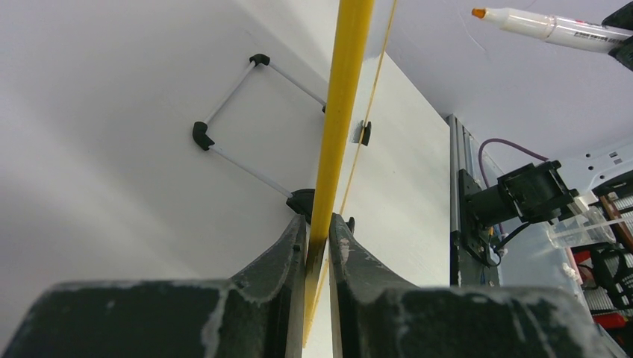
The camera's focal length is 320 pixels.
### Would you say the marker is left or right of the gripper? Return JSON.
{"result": "right"}

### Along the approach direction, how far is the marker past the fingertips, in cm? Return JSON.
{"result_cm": 4.7}

